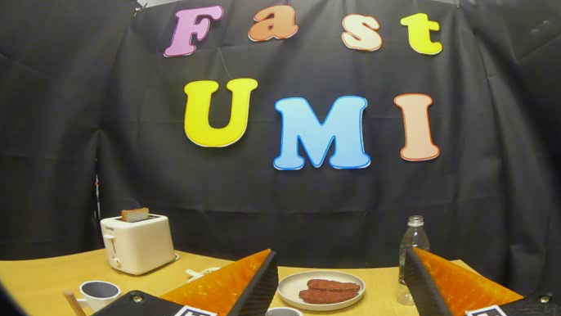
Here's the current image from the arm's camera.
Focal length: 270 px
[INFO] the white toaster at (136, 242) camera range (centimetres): 65
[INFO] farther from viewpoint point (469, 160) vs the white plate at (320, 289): point (469, 160)
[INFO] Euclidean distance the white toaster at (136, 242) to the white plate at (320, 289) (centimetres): 51
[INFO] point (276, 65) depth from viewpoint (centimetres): 104
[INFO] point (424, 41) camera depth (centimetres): 93
